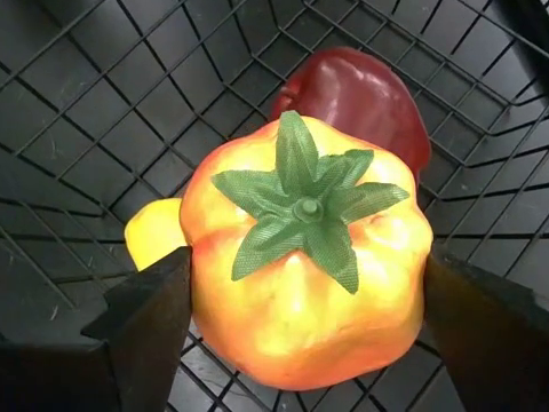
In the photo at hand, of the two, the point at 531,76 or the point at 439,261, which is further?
the point at 531,76

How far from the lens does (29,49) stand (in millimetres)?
271

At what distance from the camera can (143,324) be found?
7.2cm

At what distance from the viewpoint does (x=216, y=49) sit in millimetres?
265

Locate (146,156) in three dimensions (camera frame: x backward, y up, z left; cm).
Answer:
(-24.8, 3.3, 8.4)

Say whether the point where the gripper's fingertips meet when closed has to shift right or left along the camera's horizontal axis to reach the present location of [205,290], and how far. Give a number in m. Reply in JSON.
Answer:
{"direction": "left", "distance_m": 0.029}

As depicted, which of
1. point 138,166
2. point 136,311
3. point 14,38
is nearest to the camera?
point 136,311

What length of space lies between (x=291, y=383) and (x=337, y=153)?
61mm

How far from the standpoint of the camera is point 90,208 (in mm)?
240

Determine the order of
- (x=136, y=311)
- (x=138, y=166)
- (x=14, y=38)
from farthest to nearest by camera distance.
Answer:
(x=14, y=38) → (x=138, y=166) → (x=136, y=311)

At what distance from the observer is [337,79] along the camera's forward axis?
0.567 feet

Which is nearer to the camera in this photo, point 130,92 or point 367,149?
point 367,149

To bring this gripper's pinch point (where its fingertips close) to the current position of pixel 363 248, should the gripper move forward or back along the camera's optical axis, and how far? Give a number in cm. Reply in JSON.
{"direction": "back", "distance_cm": 1.8}

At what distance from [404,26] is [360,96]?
0.133 metres

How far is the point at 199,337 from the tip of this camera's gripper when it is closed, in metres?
0.136

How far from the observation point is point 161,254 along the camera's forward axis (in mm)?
183

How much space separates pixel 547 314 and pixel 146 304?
74mm

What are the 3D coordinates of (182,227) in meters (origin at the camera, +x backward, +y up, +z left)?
(-0.109, -0.006, 0.027)

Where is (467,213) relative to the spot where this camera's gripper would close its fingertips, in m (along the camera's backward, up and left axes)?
(-0.119, 0.014, -0.107)

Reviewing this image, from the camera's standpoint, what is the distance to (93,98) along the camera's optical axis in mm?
259

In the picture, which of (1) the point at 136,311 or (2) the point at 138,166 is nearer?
(1) the point at 136,311

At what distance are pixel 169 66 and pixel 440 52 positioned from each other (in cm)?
19.0

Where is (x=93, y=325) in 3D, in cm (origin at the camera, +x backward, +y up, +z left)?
(-6.3, -2.0, 3.1)

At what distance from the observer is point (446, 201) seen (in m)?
0.234

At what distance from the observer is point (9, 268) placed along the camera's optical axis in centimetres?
23.3

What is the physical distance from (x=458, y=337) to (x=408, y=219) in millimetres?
30

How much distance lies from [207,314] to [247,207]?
1.15 inches
